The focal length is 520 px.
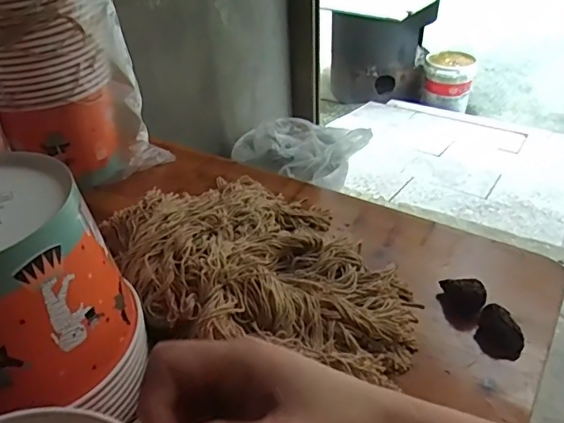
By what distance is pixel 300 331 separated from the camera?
437mm

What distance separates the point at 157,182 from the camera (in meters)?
0.692

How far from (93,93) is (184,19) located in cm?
63.3

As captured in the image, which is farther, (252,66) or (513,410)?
(252,66)

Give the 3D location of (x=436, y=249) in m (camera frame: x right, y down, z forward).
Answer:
(0.165, 0.040, 0.561)

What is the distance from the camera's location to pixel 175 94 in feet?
3.993

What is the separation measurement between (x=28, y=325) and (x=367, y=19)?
2754mm

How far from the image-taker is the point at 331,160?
4.206 ft

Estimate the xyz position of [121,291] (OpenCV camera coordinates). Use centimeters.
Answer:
(-12.5, 6.3, 40.9)

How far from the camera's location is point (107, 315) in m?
0.378

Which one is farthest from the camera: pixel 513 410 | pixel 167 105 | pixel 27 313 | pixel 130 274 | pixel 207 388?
pixel 167 105

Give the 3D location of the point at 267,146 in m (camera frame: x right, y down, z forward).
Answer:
(-0.035, -0.156, 1.261)

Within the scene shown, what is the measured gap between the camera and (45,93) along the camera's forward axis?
22.92 inches

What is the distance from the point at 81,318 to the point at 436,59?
2.685m

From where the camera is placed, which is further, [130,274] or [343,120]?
[343,120]

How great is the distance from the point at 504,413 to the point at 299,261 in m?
0.221

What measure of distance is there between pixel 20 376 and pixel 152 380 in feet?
0.507

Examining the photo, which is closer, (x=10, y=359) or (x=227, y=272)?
(x=10, y=359)

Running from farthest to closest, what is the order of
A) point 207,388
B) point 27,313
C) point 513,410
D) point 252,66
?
point 252,66, point 513,410, point 27,313, point 207,388

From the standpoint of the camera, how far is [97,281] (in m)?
0.367

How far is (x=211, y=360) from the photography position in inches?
9.42

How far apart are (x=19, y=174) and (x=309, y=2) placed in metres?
1.276

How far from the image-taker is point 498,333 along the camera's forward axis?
1.510 feet
